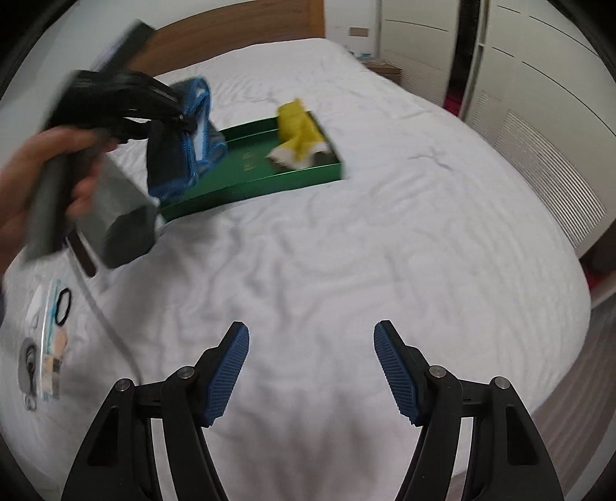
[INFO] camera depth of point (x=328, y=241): 11.9 in
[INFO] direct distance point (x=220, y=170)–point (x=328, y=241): 10.3 in
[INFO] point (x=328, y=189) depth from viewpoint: 13.6 in
